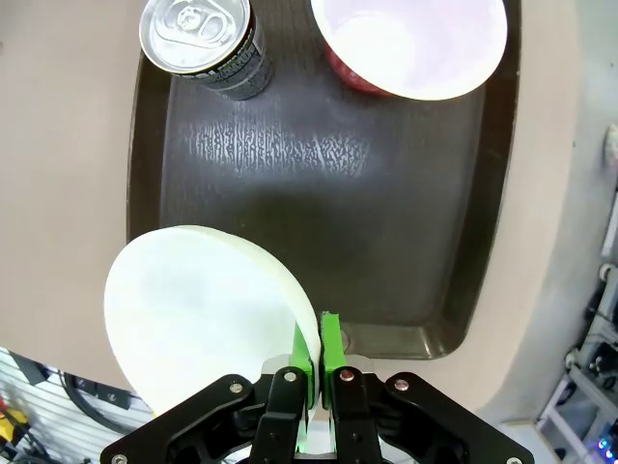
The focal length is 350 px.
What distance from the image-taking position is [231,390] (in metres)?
0.101

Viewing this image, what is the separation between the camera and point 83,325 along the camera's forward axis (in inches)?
11.55

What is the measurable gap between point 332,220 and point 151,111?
16.4 cm

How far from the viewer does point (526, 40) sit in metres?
0.234

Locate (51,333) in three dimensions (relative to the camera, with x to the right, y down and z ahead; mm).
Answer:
(-286, 102, 297)

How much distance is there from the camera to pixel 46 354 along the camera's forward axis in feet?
0.998

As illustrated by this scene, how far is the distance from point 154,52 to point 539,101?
300 millimetres

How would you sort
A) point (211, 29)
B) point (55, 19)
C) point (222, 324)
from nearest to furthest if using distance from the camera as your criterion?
point (211, 29) → point (222, 324) → point (55, 19)

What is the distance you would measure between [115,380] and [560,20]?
1.908 feet

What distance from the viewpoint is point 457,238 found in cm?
28.1

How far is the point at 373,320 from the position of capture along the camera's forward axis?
11.78 inches

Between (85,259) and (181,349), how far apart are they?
6.94 inches

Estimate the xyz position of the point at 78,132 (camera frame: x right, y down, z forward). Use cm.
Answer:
(-20.2, -9.2, 24.3)

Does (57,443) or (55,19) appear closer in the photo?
(55,19)

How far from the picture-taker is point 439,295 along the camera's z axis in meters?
0.295

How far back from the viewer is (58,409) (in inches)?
19.96

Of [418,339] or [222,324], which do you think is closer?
[222,324]

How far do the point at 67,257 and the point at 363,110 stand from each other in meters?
0.294

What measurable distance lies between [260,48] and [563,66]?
280mm

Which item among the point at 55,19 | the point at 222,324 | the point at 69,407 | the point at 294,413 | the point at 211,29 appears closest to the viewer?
the point at 294,413

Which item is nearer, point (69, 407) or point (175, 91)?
point (175, 91)

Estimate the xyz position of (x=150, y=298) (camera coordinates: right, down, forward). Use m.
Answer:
(-0.082, 0.029, 0.161)

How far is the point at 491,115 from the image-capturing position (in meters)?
0.246
